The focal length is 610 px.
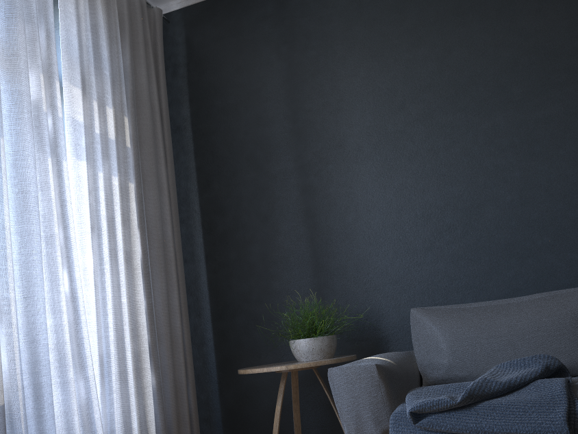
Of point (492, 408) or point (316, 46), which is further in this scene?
point (316, 46)

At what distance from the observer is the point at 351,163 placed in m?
3.48

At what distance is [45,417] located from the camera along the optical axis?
7.03 feet

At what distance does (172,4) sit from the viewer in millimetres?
4035

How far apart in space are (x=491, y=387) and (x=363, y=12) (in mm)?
2289

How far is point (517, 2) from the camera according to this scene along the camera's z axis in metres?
3.31

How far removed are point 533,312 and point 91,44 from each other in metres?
2.40

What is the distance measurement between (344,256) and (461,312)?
0.78 m

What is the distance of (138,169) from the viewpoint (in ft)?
10.2

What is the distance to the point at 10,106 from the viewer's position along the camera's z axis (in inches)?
92.7

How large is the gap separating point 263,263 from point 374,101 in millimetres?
1132

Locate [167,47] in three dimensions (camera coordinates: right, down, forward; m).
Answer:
(-0.80, -1.11, 4.02)

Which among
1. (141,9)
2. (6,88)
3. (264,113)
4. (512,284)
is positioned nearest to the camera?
(6,88)

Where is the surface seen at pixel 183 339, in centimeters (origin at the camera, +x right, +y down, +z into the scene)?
(-57, 66, 325)

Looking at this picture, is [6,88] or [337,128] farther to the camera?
[337,128]

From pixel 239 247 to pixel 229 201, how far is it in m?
0.29

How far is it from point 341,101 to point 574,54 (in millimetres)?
1241

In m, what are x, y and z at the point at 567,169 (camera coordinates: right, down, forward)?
(1.41, -0.24, 3.10)

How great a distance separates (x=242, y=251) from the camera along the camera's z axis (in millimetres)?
3614

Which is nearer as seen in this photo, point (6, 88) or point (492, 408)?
point (492, 408)

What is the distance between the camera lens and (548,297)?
2.76 metres

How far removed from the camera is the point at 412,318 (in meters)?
2.94

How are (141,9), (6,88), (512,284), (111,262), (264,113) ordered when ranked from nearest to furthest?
(6,88)
(111,262)
(512,284)
(141,9)
(264,113)
